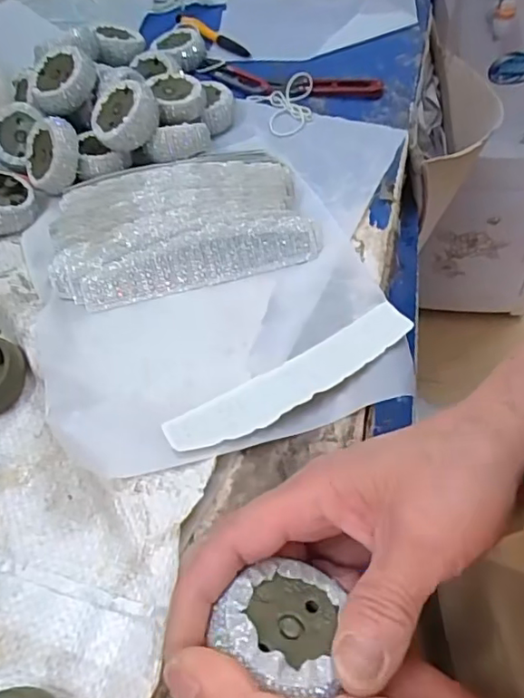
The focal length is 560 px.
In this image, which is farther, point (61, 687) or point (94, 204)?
point (94, 204)

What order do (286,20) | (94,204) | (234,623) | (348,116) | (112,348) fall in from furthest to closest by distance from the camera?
(286,20)
(348,116)
(94,204)
(112,348)
(234,623)

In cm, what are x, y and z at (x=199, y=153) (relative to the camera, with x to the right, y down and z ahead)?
(-4.8, -15.2, 43.7)

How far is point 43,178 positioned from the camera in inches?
16.75

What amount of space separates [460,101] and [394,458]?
0.58 meters

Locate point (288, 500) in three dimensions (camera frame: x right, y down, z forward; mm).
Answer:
(10, 55, 203)

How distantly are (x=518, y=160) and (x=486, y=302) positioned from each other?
33.7cm

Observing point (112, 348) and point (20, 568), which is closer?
point (20, 568)

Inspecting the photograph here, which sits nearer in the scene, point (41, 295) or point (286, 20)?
point (41, 295)

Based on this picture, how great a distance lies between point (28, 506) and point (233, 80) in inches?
16.68

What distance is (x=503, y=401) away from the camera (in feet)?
0.72

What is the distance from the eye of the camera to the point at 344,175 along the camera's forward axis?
436 mm

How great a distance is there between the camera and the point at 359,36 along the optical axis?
1.870ft

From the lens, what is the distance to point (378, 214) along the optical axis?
0.42 metres

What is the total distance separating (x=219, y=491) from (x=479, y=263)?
2.935 ft

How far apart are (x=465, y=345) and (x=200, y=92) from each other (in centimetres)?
86.0

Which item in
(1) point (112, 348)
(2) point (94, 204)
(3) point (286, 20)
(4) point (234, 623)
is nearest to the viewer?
(4) point (234, 623)

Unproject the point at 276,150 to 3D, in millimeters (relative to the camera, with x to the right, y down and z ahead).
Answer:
(12, -162, 460)

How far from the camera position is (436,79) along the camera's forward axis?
65.3 cm

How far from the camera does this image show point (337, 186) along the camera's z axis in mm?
431

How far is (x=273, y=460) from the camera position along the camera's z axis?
30.7 cm

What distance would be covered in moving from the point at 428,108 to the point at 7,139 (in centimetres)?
46.3

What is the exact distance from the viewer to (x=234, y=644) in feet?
0.60
